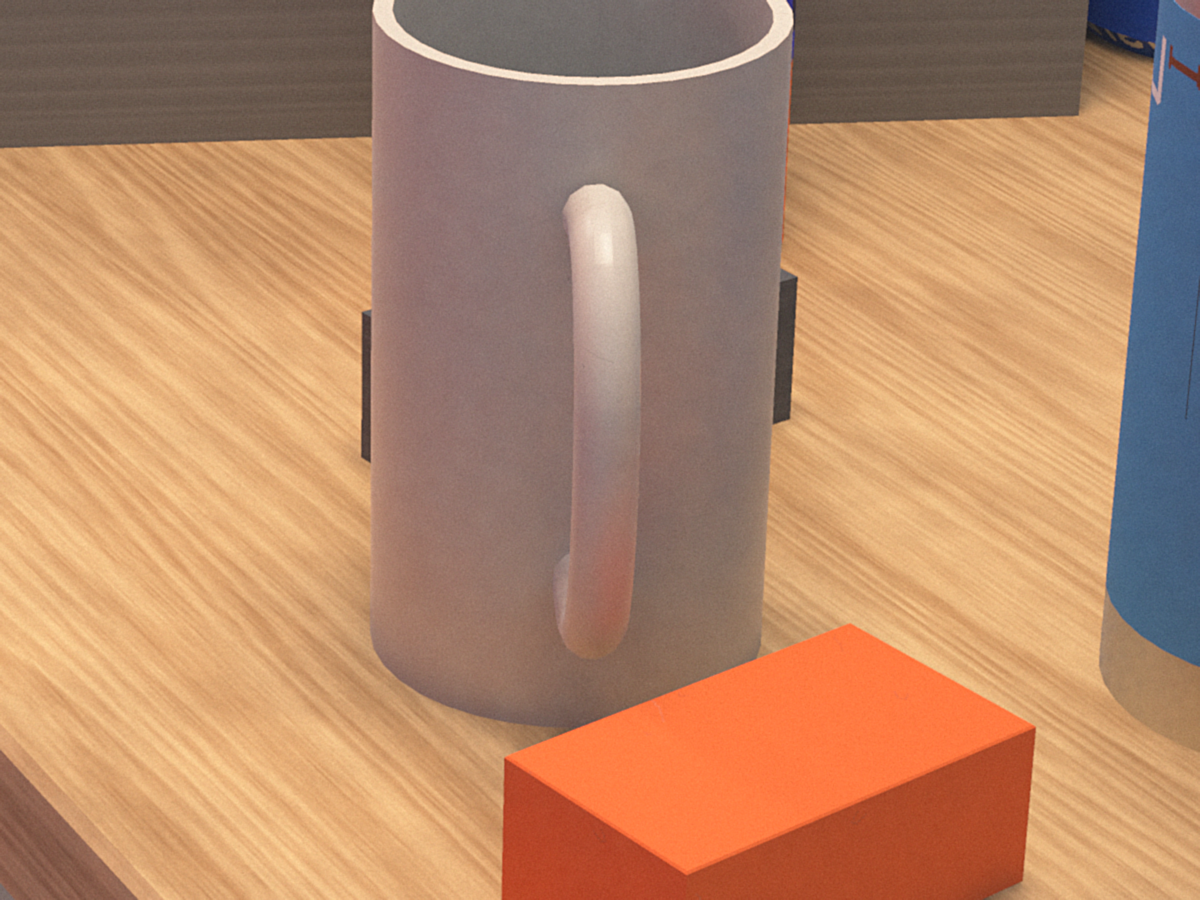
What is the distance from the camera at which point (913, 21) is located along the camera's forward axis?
88.4 centimetres

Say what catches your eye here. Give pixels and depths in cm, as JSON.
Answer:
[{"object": "mug", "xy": [490, 340], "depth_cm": 61.9}]

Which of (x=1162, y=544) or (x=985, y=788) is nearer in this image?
(x=985, y=788)

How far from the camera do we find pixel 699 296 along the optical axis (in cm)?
62.0

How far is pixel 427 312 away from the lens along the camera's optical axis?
625 mm

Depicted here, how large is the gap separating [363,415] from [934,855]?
0.583 feet

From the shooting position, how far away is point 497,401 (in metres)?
0.62

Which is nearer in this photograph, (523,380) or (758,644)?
(523,380)

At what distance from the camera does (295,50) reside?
0.86 m

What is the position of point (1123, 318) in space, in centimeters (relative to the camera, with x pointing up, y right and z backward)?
(2.6, 10.4, -79.9)

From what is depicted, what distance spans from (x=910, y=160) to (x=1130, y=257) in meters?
0.07

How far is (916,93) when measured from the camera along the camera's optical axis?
0.89 meters

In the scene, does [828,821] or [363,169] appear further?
[363,169]

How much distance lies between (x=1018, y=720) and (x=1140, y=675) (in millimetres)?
59

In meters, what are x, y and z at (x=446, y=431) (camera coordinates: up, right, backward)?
(0.003, -0.024, -0.630)

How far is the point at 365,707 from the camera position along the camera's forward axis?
65.0 cm

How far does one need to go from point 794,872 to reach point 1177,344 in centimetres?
11.1

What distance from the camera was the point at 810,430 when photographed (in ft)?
2.46
